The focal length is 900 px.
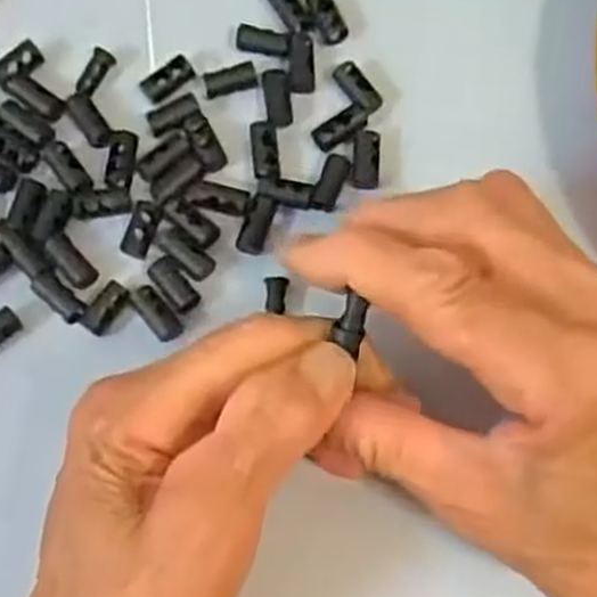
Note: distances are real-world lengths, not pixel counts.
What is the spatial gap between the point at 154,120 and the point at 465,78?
135mm

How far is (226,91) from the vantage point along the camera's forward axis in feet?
1.031

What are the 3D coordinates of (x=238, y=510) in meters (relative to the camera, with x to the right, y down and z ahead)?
(-0.013, 0.048, 0.200)

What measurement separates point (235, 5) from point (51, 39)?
0.211 feet

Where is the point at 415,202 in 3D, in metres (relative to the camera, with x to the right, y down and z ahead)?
(0.029, -0.023, 0.223)

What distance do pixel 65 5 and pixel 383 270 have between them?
7.10 inches

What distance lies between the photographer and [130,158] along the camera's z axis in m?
0.307

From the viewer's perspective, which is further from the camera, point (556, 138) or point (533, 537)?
point (556, 138)

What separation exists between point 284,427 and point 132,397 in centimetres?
4.1

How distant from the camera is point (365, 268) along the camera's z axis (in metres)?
0.218

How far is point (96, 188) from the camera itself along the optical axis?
12.01 inches

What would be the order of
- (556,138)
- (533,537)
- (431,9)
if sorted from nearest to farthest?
(533,537) → (556,138) → (431,9)

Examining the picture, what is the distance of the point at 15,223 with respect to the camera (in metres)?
0.297

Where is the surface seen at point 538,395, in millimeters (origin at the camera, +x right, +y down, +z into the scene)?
(55, 22, 202)

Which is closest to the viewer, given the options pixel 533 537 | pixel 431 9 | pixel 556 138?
pixel 533 537

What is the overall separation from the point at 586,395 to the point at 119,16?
8.62 inches

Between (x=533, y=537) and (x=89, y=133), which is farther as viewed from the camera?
(x=89, y=133)

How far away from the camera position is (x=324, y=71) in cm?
31.5

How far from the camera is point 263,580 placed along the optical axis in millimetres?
286

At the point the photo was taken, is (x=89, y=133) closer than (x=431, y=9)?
Yes

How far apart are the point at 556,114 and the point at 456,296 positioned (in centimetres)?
12.9

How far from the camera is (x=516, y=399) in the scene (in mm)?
204

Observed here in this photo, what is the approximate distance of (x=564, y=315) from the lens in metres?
0.210
